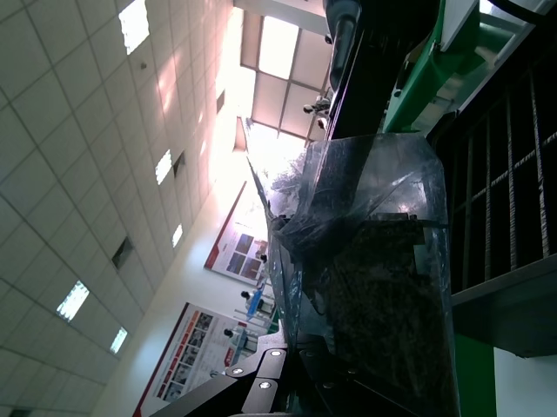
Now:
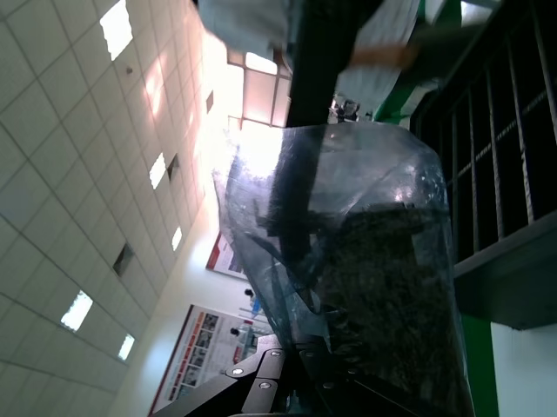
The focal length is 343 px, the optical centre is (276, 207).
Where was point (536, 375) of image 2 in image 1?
[538, 404]
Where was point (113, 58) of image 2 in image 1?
[129, 53]
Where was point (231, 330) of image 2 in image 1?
[225, 331]
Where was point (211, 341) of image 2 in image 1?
[203, 341]
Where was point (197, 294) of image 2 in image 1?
[194, 292]
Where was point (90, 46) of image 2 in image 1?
[107, 39]
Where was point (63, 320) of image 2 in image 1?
[58, 308]
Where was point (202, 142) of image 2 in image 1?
[209, 142]
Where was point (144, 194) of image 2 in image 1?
[149, 189]
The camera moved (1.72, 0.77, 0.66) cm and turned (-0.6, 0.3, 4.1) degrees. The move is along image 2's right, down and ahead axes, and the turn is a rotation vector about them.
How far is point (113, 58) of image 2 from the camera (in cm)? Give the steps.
Same point in image 1: (129, 53)
Lens distortion: small
Without the rotation = (129, 53) rotated by (0.6, -0.3, -4.1) degrees = (115, 59)
Disparity in x = 115 − 113 = 2 px, too small to triangulate
Depth by eye ≈ 433.6 cm
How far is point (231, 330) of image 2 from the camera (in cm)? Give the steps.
Same point in image 1: (225, 331)
Lens distortion: small
Without the rotation = (225, 331) rotated by (0.6, -0.3, -4.1) degrees = (232, 330)
Disparity in x = 232 − 231 = 1 px, too small to triangulate
Depth by eye ≈ 732.9 cm
